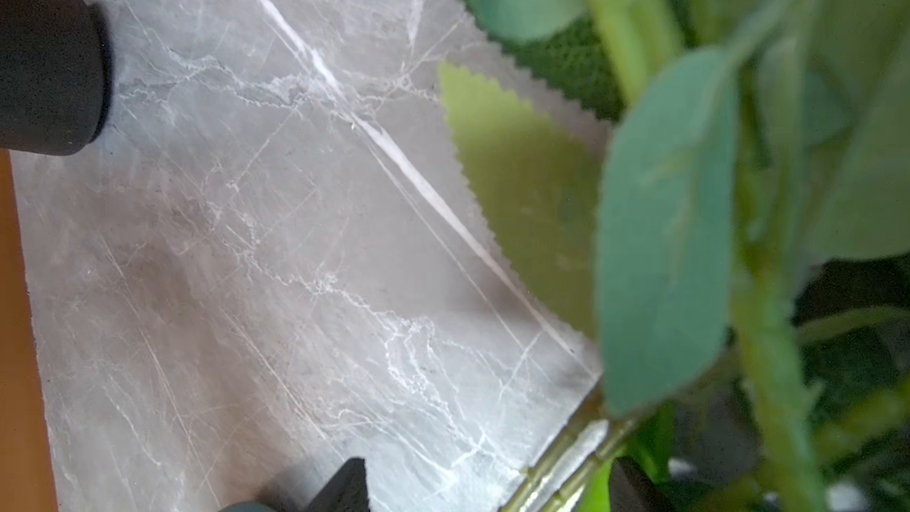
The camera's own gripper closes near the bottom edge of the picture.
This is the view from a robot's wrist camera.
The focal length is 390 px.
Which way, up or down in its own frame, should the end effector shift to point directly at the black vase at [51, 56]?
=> up
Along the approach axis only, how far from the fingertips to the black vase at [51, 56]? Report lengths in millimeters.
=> 166 mm
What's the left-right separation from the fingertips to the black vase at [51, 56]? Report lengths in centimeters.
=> 23.7 cm to the left
